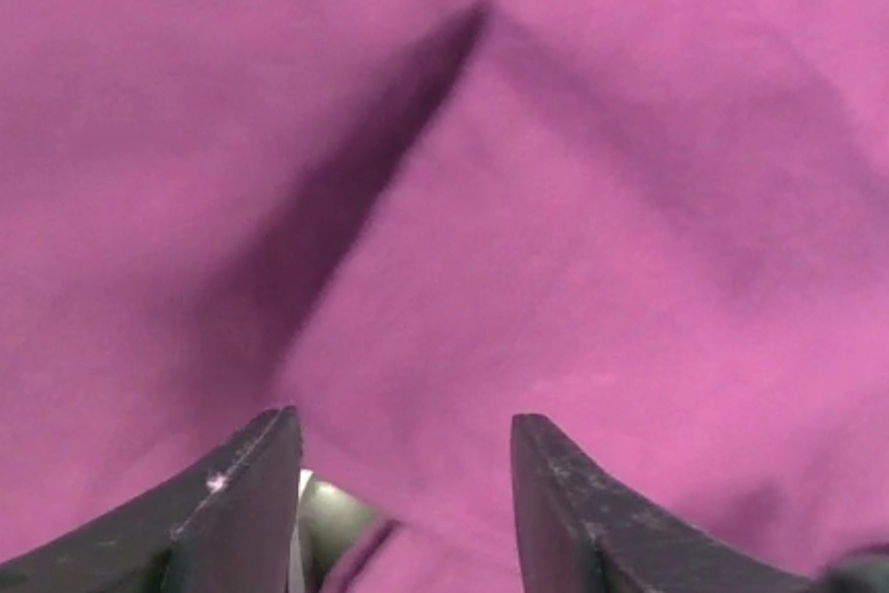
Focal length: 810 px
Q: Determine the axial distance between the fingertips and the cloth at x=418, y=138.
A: 8 cm.
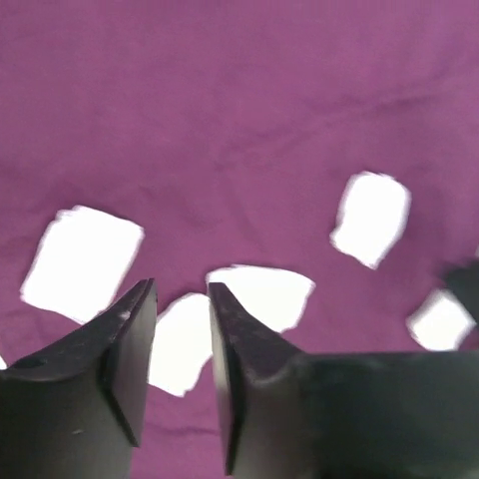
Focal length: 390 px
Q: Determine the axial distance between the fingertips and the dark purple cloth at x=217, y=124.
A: 15 cm.
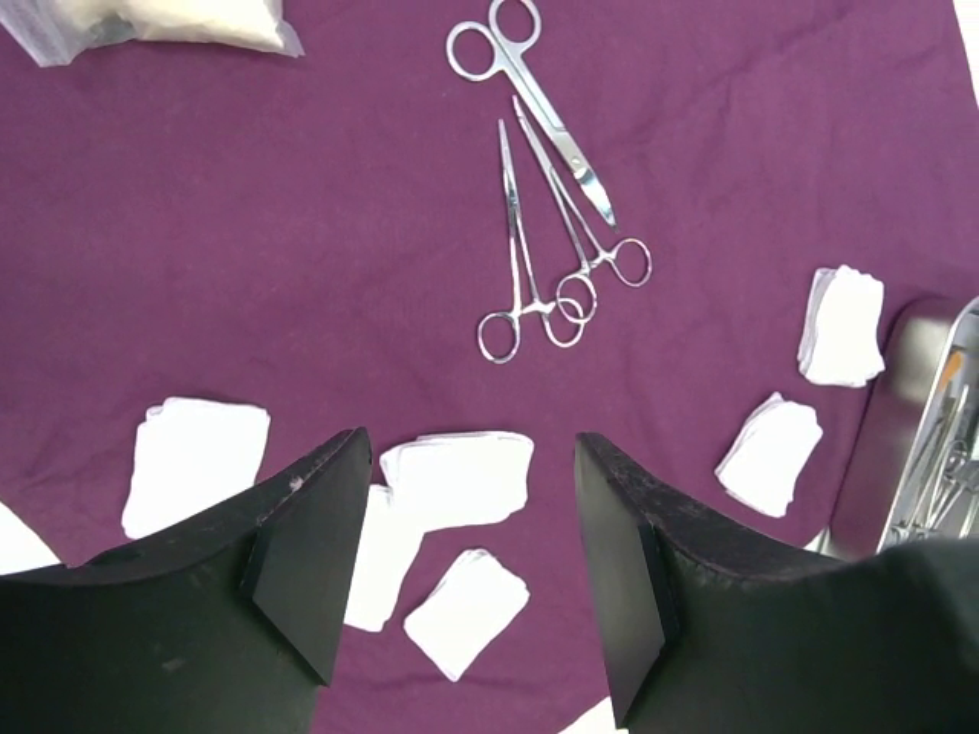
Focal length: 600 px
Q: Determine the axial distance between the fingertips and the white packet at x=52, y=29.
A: 17 cm.
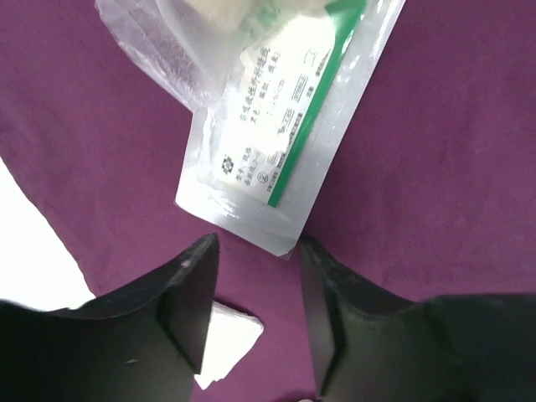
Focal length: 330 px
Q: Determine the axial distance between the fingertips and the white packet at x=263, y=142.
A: 2 cm.
